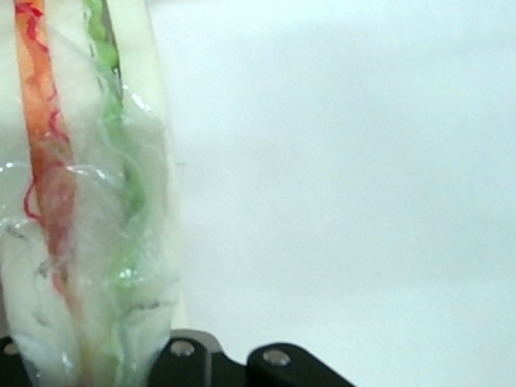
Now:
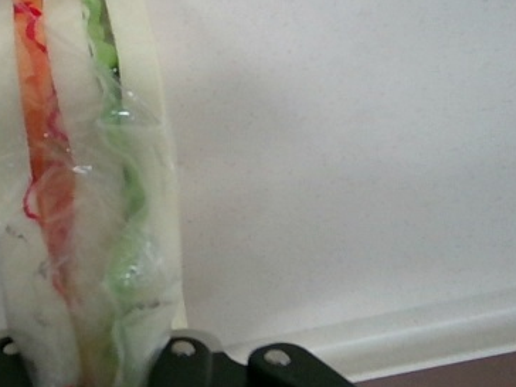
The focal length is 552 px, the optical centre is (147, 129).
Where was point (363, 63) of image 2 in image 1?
[472, 223]
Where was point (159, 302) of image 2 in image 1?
moved
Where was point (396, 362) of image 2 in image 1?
out of view
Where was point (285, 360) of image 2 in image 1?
on the gripper
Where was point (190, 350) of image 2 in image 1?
on the gripper
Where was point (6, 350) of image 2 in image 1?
on the gripper
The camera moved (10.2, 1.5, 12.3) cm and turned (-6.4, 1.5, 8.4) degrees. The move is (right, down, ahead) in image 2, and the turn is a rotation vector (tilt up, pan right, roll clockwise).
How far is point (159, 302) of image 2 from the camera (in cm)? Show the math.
Match in image 1: it moved, so can't triangulate
Estimated depth ~ 11.6 cm
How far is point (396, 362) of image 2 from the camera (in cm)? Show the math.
Match in image 1: out of view, so can't triangulate
Estimated depth ~ 21.7 cm
